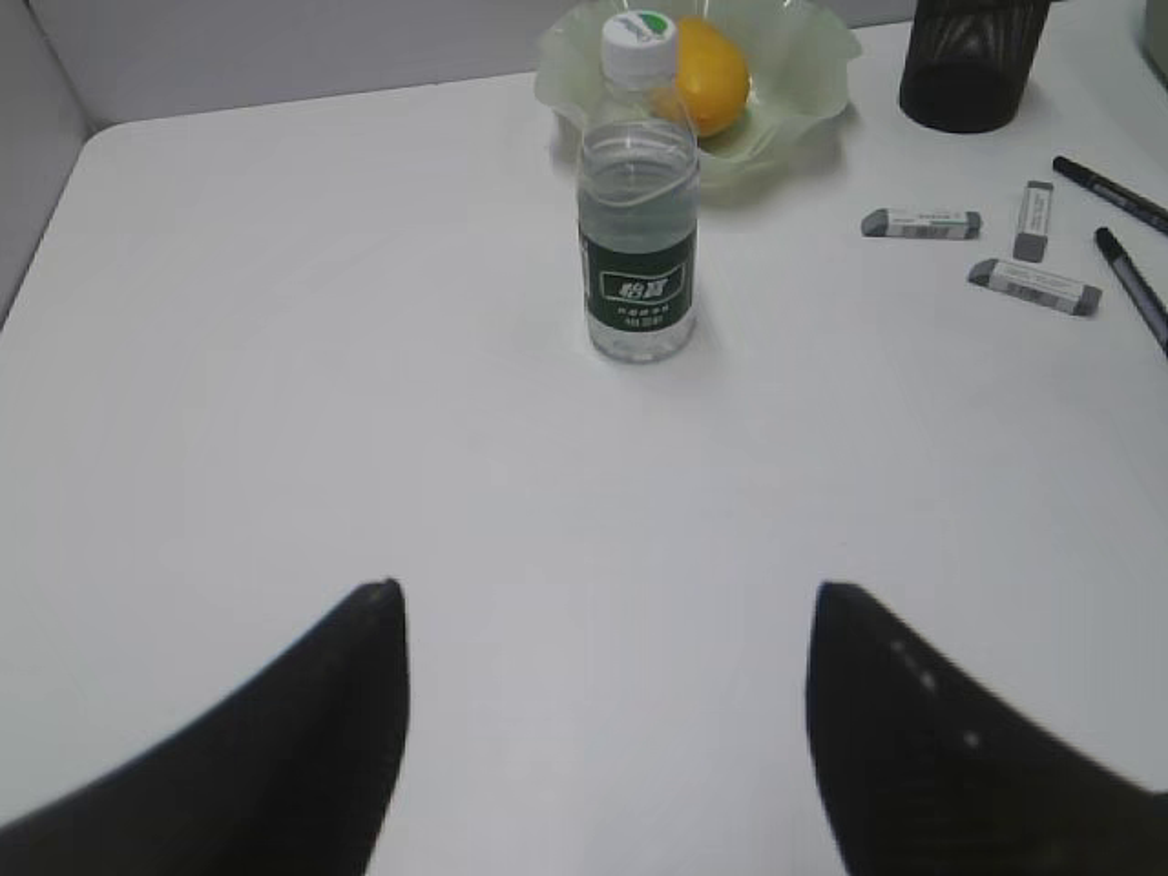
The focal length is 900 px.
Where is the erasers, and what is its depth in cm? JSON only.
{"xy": [922, 223], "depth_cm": 52.7}
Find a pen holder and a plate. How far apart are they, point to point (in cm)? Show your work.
Pen holder: at (968, 55), depth ≈ 56.9 cm
Plate: at (803, 93), depth ≈ 60.7 cm
Gap across the image ≈ 9.4 cm
Depth gap = 60.7 - 56.9 = 3.8 cm
Straight-line distance = √(gap across the image² + depth gap²) = √(9.4² + 3.8²) = 10.1 cm
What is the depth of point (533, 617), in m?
0.385
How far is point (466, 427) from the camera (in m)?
0.459
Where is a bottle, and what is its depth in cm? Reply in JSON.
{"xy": [639, 239], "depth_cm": 42.0}
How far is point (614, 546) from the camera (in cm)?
40.6
